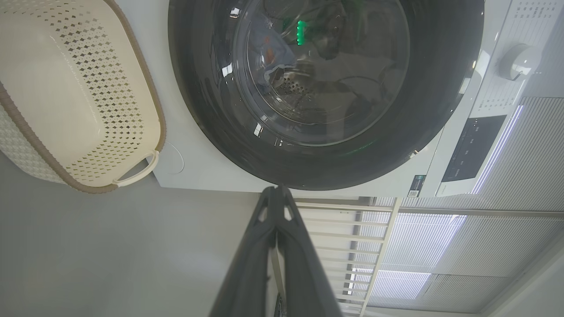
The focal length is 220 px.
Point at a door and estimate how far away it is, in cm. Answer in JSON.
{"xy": [198, 87], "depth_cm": 35.7}
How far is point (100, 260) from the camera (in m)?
0.431
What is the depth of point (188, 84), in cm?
35.7
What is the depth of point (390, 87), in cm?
35.5
